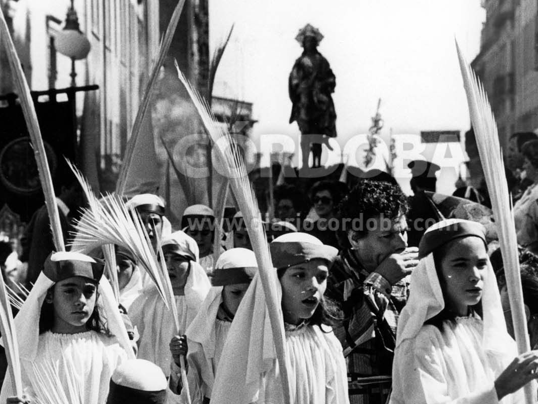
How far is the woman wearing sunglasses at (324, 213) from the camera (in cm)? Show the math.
Opposite edges: (329, 180), (325, 244)
Actual span ≈ 34.8 cm
Span in the image = √((329 - 325)² + (244 - 180)²) = 64 px
Focal length ≈ 1250 px
Distance = focal length × actual span / span in the image = 1250 × 34.8 / 64 = 679.7 cm
